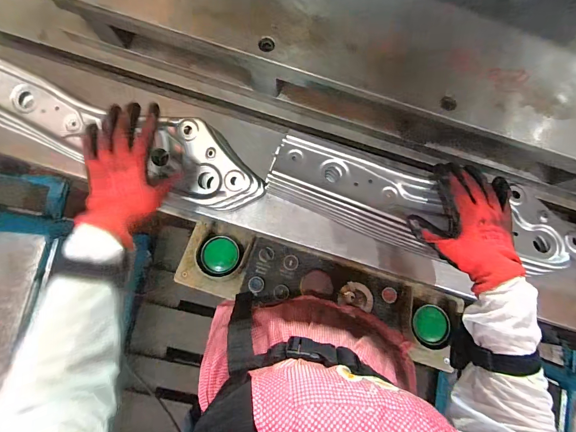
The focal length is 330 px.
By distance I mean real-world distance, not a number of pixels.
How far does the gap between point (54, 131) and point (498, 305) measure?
0.647 meters

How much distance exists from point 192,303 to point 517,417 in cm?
120.4

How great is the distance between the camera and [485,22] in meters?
0.410

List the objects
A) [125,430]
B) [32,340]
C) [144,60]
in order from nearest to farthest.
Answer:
[32,340] < [144,60] < [125,430]

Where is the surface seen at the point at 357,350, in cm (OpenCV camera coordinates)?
(8.7, 16.8, 40.9)

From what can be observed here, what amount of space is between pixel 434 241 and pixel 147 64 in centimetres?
50.9

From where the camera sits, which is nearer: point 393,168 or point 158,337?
point 393,168

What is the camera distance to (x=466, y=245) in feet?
1.272

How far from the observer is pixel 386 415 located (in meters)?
0.254

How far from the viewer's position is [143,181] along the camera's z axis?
0.400 metres

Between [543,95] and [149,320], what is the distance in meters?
1.462

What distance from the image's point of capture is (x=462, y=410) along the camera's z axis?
39.1cm

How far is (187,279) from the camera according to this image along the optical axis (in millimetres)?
630

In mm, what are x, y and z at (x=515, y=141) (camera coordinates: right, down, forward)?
(295, -96, 418)

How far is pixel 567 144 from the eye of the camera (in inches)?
16.72

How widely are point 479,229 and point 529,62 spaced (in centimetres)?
23.9

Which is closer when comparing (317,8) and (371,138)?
(317,8)

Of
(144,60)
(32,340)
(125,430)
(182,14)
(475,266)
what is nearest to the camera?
(32,340)

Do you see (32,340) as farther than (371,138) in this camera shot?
No

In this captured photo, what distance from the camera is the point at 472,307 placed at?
0.397 metres

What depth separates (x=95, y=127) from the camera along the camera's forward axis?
0.424 metres

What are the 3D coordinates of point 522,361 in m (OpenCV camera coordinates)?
(0.259, 0.161, 0.359)
